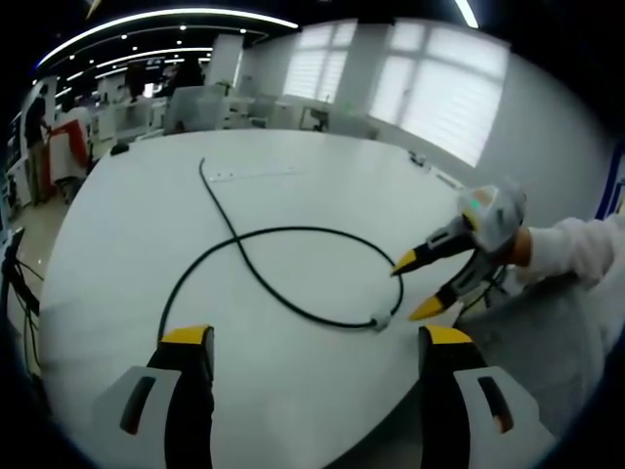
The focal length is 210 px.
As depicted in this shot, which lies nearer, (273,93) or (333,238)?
(333,238)

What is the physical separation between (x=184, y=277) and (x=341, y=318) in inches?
8.91

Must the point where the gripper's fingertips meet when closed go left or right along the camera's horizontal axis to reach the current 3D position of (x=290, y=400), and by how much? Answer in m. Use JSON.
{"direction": "left", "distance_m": 0.030}

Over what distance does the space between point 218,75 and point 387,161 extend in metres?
5.004

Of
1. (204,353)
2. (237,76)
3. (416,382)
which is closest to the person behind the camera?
(204,353)

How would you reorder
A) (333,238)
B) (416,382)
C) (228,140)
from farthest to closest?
(228,140) → (333,238) → (416,382)

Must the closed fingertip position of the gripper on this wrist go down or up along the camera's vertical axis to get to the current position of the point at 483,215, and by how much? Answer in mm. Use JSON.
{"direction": "up", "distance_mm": 78}

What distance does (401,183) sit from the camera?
82.4 cm

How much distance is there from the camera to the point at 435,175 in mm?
1292

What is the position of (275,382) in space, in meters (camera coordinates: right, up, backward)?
(-0.042, -0.157, -0.176)

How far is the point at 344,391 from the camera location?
0.182 meters

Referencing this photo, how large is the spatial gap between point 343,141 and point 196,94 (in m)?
1.092

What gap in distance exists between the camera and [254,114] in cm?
241.1

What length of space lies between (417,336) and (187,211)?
46.4cm

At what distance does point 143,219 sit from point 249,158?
41.7 centimetres

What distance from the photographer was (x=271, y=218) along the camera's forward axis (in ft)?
1.310

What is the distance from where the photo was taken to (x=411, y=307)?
30.3cm

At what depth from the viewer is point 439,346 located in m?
0.071

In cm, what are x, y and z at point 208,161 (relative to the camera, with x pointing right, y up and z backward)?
(-33.2, 22.9, -55.0)

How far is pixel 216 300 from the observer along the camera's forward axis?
0.235 m

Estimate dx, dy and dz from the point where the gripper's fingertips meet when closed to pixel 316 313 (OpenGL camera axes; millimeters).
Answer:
(-2, -45, -146)

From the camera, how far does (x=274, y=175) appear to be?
0.562 m

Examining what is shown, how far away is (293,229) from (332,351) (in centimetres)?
23.4

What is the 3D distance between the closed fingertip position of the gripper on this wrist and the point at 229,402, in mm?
145

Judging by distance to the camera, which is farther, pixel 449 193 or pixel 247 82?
pixel 247 82

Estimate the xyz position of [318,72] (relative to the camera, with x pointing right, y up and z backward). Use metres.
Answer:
(0.057, 2.771, -2.717)

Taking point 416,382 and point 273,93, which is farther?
point 273,93
